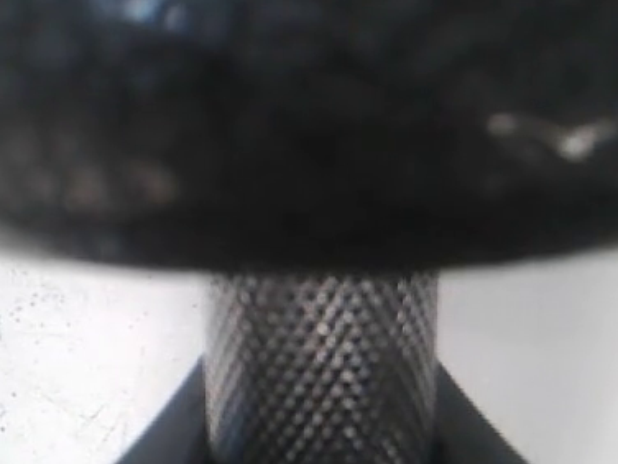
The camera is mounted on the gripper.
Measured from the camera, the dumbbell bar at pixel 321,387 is 8 centimeters away.
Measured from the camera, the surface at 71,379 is 17 centimeters away.
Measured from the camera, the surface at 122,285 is 16 centimeters away.
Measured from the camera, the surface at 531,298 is 16 centimeters away.
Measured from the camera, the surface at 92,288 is 16 centimeters away.
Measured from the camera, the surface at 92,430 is 17 centimeters away.
